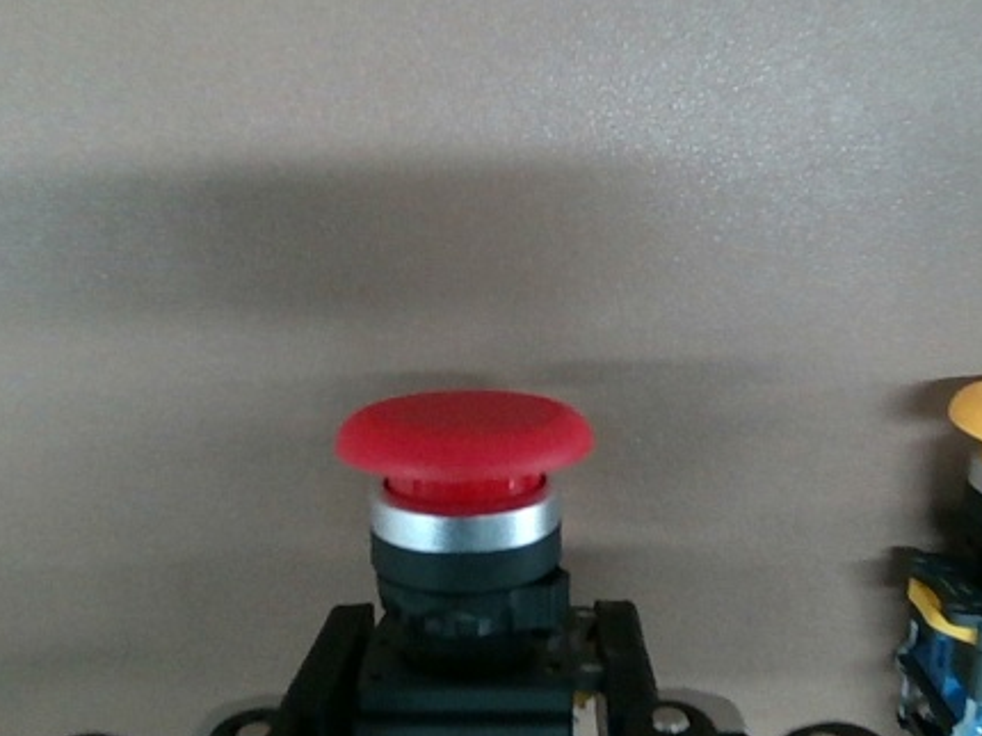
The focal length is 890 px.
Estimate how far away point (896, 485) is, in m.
0.175
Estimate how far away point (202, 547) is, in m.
0.180
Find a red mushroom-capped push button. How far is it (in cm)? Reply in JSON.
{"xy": [460, 451], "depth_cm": 12.6}
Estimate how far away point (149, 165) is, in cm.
16.7
